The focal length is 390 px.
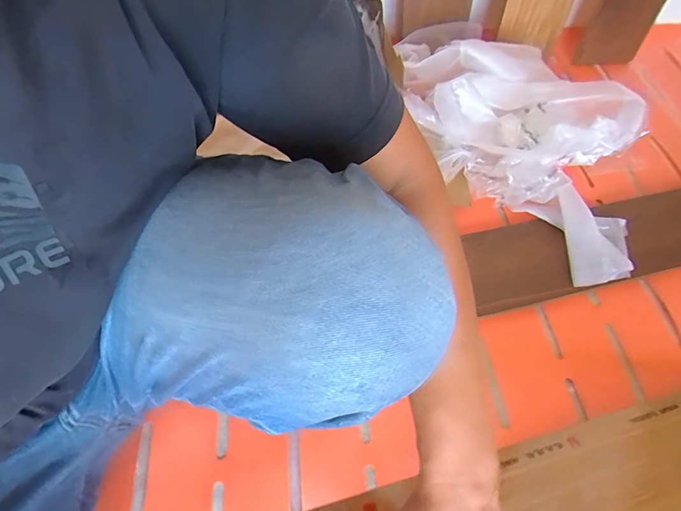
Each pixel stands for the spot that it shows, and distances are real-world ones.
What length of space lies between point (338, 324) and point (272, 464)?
1.572 feet

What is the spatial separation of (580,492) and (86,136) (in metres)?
0.550

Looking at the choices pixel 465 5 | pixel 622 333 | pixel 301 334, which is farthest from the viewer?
pixel 465 5

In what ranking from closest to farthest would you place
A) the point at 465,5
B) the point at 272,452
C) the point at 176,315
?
the point at 176,315, the point at 272,452, the point at 465,5

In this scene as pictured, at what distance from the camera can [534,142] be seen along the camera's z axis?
654mm

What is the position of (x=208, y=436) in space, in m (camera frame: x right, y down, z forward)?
(-0.183, 0.251, 0.543)

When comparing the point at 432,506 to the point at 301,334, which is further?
the point at 432,506

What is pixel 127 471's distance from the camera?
0.513 meters

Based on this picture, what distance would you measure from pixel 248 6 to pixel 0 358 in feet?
0.781

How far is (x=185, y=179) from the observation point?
0.251 meters

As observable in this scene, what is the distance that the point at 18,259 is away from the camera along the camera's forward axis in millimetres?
218

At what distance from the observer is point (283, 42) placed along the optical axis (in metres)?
0.231

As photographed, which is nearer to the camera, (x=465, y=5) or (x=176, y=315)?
(x=176, y=315)

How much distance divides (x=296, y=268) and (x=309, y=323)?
0.078 feet

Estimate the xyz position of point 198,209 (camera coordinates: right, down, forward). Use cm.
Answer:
(-8.0, -2.6, 21.9)

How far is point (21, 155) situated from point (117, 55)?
0.064 m

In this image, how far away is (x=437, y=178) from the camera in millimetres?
315

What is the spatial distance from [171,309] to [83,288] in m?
0.074

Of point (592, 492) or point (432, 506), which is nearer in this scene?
point (432, 506)

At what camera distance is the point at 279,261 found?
0.552ft

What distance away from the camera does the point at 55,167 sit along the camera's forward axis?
0.194m

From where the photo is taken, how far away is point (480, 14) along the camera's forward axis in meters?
0.926

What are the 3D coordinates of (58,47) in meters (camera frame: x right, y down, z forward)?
(-0.125, -0.093, 0.174)
